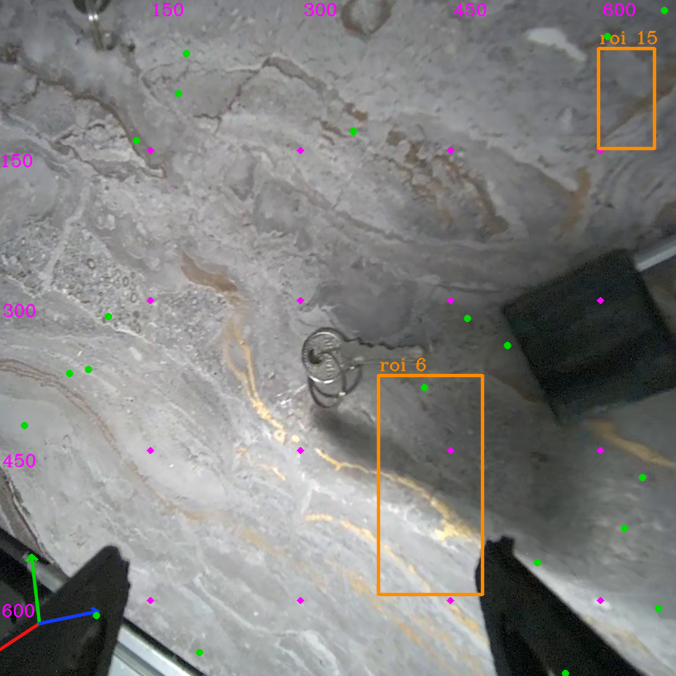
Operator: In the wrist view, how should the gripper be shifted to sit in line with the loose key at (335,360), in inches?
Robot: 0.5 in right; 0.9 in up.
